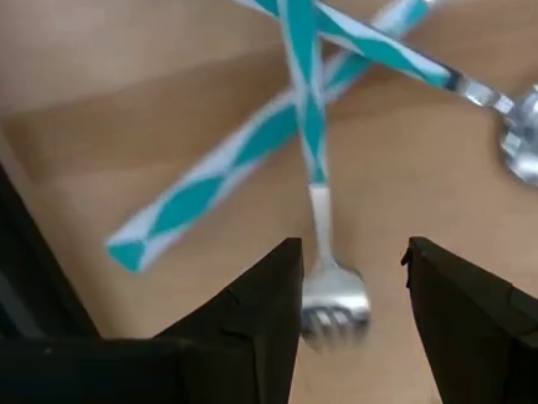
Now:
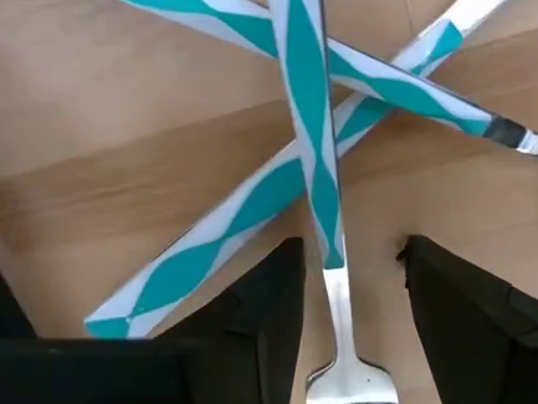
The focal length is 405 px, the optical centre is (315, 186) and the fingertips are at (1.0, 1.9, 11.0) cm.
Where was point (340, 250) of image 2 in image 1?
[323, 168]
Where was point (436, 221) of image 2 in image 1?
[403, 158]
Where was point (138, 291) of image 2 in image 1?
[154, 216]
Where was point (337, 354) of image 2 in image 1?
[318, 256]
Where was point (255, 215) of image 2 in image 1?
[253, 147]
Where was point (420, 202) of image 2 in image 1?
[391, 141]
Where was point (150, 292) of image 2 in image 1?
[165, 217]
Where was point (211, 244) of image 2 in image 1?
[218, 175]
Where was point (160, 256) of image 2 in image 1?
[173, 185]
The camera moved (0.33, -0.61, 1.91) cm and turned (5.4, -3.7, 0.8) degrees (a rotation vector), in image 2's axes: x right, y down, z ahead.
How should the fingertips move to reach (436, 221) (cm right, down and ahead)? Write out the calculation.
Same point in image 1: (403, 158)
Lens distortion: small
With the camera's turn undone = (403, 158) rotated by (-5.4, 3.7, -0.8) degrees = (430, 195)
Disparity in y = 195 − 221 = -26 px
Pixels from centre = 195 − 186 = 9 px
Depth = (focal length × move down − pixels from centre × move ahead) / disparity = (405 × (-0.61) − 9 × 1.91) / (-26) = (-247.05 − 17.19) / (-26) = -264.24 / (-26) = 10.2 cm
Right of the camera = (x − centre x) × depth / focal length = (436 − 315) × 10.2 / 405 = 3.0 cm
Down from the camera = (y − centre y) × depth / focal length = (221 − 186) × 10.2 / 405 = 0.9 cm
Offset = (right, down, depth) − fingertips = (3.0, 0.9, 10.2) − (1.0, 1.9, 11.0) = (2.0, -1.0, -0.8) cm
Between the fingers? maybe
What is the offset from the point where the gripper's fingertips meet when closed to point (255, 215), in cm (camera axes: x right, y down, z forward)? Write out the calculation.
Same point in image 1: (253, 147)
Lens distortion: small
With the camera's turn undone = (253, 147) rotated by (-5.4, 3.7, -0.8) degrees = (280, 186)
Disparity in y = 186 − 215 = -29 px
Pixels from centre = 186 − 186 = 0 px
Depth = (focal length × move down − pixels from centre × move ahead) / disparity = (405 × (-0.61) − 0 × 1.91) / (-29) = (-247.05 − 0) / (-29) = -247.05 / (-29) = 8.5 cm
Right of the camera = (x − centre x) × depth / focal length = (255 − 315) × 8.5 / 405 = -1.3 cm
Down from the camera = (y − centre y) × depth / focal length = (215 − 186) × 8.5 / 405 = 0.6 cm
Offset = (right, down, depth) − fingertips = (-1.3, 0.6, 8.5) − (1.0, 1.9, 11.0) = (-2.3, -1.3, -2.5) cm
Between the fingers? no
